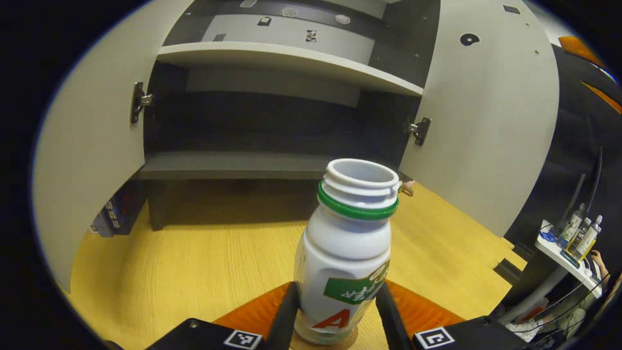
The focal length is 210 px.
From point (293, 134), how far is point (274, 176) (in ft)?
0.899

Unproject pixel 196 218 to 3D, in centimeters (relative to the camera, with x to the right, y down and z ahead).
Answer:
(-21.8, 8.6, 33.5)

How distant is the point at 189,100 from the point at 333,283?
57.2 centimetres

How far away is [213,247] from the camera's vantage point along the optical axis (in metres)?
0.279

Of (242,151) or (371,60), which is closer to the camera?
(242,151)

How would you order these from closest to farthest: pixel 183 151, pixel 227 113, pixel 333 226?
pixel 333 226
pixel 183 151
pixel 227 113

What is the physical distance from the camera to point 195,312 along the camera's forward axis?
164 mm

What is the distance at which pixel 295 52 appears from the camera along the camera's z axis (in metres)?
0.237

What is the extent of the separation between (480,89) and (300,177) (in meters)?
0.343

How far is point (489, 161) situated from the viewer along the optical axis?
21.7 centimetres

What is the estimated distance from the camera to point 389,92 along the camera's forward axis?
1.411 ft

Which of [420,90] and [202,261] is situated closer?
[202,261]

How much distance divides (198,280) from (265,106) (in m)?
0.473

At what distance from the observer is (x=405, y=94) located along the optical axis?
1.252ft

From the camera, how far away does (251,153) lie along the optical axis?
1.185 feet

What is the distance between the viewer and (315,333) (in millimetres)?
114

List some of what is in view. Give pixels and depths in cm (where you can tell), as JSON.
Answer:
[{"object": "white bottle", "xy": [346, 253], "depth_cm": 8.0}, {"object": "dark bottom shelf", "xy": [230, 165], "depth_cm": 29.6}, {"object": "small white side table", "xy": [585, 276]}, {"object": "round coaster", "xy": [323, 347], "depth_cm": 13.4}]

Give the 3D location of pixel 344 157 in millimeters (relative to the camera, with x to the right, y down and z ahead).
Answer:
(69, -42, 422)
